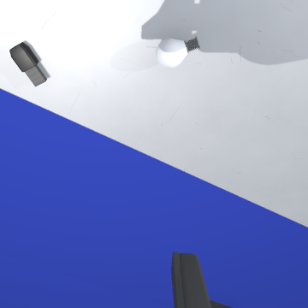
Q: In this picture, how far from the camera is the bulb at pixel 174,51? Roughly is fine. Use a full sentence.
A: The range from the camera to the bulb at pixel 174,51 is 305 millimetres.
Q: Which one is less deep in the scene, point 90,300 or the plug at pixel 27,63? Use a full sentence.
A: In the depth comparison of point 90,300 and the plug at pixel 27,63, the closer one is the plug at pixel 27,63.
Q: If I'm looking through this camera, how far away is point 176,37? Roughly is fine. Use a full sentence.
A: Point 176,37 lies at roughly 322 millimetres from the camera.
Q: Judging by depth only, is point 114,281 nearer to the viewer than point 91,35?
A: no
Q: Roughly how far is point 114,281 from the plug at pixel 27,63 in the actual scene? Roughly is fine. Use a full sentence.
A: The 3D distance between point 114,281 and the plug at pixel 27,63 comes to 1753 millimetres.
Q: Find the distance between point 118,65 and the camera. Roughly is fine. Use a full sentence.
A: The distance between the lens and point 118,65 is 336 millimetres.
Q: How much distance separates the camera from point 76,264? Roughly is fine. Use a full sentence.
A: The camera is separated from point 76,264 by 1787 millimetres.
Q: How far does the bulb at pixel 174,51 sit from point 90,300? Roughly is fine. Use a full sentence.
A: The bulb at pixel 174,51 lies at a distance from point 90,300 of about 1956 millimetres.
